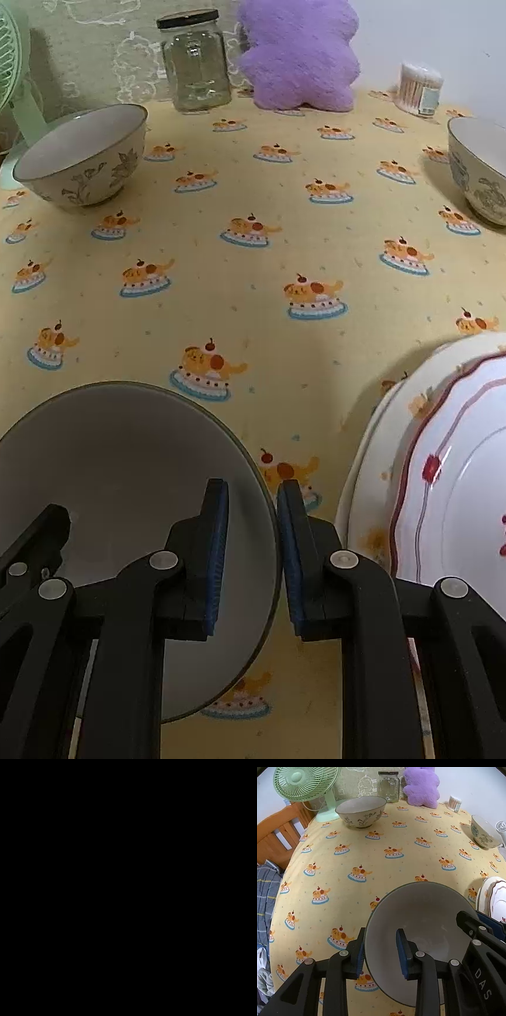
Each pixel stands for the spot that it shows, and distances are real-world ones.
The vector from the spot at <349, 893> to the spot at <415, 965> has a length of 154 millimetres.
The spot at <464, 927> has a depth from the camera of 95 millimetres.
From where the picture was taken, the spot at <373, 885> is about 198 millimetres away.
Seen from the camera, the spot at <365, 984> lies at a depth of 127 millimetres.
The depth of the spot at <321, 873> exceeds that of the spot at <415, 965> by 149 millimetres.
The real-world distance between the spot at <373, 885> and the spot at <321, 873> is approximately 114 millimetres.
From the spot at <365, 984> to the spot at <464, 927> it is 149 millimetres.
